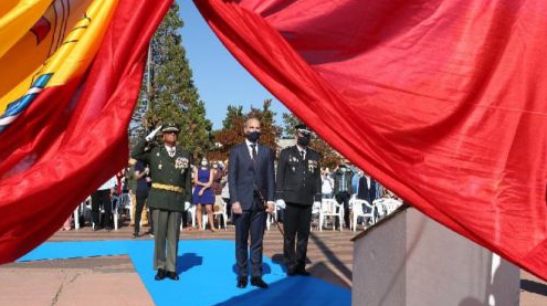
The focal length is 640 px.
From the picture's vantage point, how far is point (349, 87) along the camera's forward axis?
109 inches

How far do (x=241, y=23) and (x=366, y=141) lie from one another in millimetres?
720

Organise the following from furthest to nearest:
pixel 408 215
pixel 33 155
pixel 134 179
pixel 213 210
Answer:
pixel 213 210 > pixel 134 179 > pixel 408 215 > pixel 33 155

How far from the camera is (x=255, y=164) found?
28.4ft

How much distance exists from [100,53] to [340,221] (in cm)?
1675

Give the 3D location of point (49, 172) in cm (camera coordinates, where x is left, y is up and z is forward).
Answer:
(88, -8, 255)

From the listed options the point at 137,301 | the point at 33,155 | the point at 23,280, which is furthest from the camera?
the point at 23,280

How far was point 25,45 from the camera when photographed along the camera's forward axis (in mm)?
2671

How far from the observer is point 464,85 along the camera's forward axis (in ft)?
9.27

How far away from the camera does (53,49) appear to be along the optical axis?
2701 millimetres

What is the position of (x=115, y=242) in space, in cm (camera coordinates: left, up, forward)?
(356, -202, 1454)

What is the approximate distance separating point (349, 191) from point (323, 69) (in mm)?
17963

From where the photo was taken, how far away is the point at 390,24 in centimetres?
286

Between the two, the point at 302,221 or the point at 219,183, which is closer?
the point at 302,221

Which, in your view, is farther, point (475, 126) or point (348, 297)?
point (348, 297)

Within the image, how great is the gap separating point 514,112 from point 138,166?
47.1 feet

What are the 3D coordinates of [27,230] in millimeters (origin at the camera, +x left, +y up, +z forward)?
(994, -312, 2608)

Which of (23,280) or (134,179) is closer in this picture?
(23,280)

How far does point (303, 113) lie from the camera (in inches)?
106

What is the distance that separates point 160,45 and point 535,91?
5418cm

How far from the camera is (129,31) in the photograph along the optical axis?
269 centimetres

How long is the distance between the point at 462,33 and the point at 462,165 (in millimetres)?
583

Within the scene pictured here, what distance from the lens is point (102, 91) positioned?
2686 millimetres
